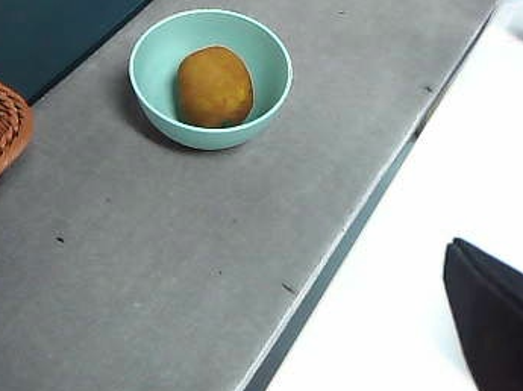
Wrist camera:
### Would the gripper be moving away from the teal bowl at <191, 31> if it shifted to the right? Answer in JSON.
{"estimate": true}

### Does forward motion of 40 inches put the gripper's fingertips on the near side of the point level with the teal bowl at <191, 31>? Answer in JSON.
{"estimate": false}

